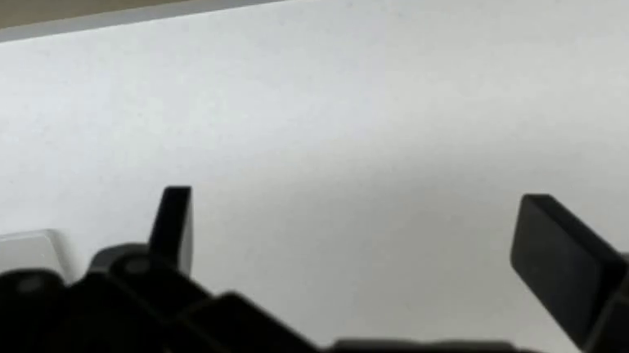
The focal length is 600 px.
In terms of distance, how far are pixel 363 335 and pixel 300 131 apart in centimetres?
22.1

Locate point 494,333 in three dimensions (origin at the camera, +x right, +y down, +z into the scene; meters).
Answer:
(0.165, 0.146, 0.590)

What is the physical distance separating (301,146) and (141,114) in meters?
0.122

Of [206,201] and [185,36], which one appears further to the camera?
[206,201]

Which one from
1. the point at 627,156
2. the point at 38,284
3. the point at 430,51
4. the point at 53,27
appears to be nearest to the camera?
the point at 38,284

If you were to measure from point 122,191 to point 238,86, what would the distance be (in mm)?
125

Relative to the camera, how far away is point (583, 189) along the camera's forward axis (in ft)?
1.706

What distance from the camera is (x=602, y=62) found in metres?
0.465

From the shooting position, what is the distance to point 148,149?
0.440 metres

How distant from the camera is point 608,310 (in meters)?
0.105

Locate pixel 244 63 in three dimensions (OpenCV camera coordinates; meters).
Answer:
(-0.050, -0.080, 0.419)

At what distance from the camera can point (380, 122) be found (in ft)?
1.510

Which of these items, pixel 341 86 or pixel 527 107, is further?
pixel 527 107

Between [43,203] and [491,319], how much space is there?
0.408m

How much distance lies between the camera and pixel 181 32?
0.401 metres

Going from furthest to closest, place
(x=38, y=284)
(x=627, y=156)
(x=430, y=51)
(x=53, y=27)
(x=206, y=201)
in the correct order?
(x=627, y=156) > (x=206, y=201) > (x=430, y=51) > (x=53, y=27) > (x=38, y=284)

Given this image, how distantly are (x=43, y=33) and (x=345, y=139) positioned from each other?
23.1 cm

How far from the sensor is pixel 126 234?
0.474 m

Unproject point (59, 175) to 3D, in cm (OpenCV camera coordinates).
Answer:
(-19.4, -0.1, 43.9)

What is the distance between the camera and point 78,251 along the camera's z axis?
476mm

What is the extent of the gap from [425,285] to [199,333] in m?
0.478

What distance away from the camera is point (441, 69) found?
0.447 metres

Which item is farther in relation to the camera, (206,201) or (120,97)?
(206,201)
